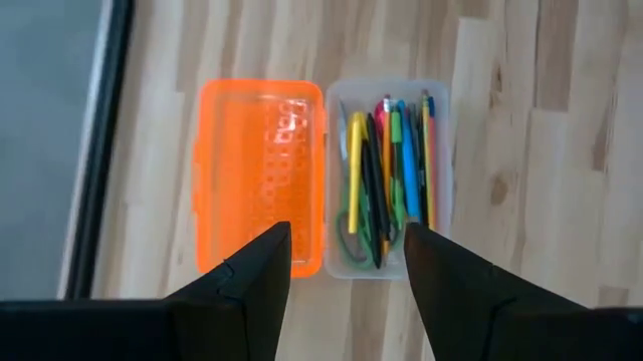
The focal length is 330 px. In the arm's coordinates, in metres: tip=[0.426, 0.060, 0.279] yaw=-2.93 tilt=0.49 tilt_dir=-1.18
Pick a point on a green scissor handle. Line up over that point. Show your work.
Green scissor handle: at (346, 225)
Spot straight below the gripper: (356, 232)
Offset right in the picture ~ -0.012 m
Offset up in the picture ~ 0.008 m
Picture right, in the arm's axes = (cos(yaw), sin(yaw)) = (cos(-2.93), sin(-2.93)) = (-0.978, -0.210)
Picture up, in the arm's axes = (-sin(yaw), cos(yaw)) = (0.210, -0.978)
Move = offset right * picture right + offset up * picture up = -0.012 * (-0.978, -0.210) + 0.008 * (0.210, -0.978) = (0.013, -0.005) m
Goal = tip + move = (0.426, 0.060) + (0.013, -0.005) = (0.439, 0.055) m
Length of the move = sqrt(0.013**2 + (-0.005)**2) = 0.014 m
Lined up to begin with (within 0.02 m)? 0.014 < 0.02, so yes
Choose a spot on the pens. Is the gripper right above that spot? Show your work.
Pens: at (407, 166)
Spot straight below the gripper: (356, 232)
Offset right in the picture ~ 0.057 m
Offset up in the picture ~ 0.070 m
Picture right, in the arm's axes = (cos(yaw), sin(yaw)) = (cos(-2.93), sin(-2.93)) = (-0.978, -0.210)
Picture up, in the arm's axes = (-sin(yaw), cos(yaw)) = (0.210, -0.978)
Move = offset right * picture right + offset up * picture up = 0.057 * (-0.978, -0.210) + 0.070 * (0.210, -0.978) = (-0.041, -0.080) m
Goal = tip + move = (0.426, 0.060) + (-0.041, -0.080) = (0.385, -0.020) m
Length of the move = sqrt((-0.041)**2 + (-0.080)**2) = 0.090 m
Lined up (within 0.02 m)? 0.090 >= 0.02, so no
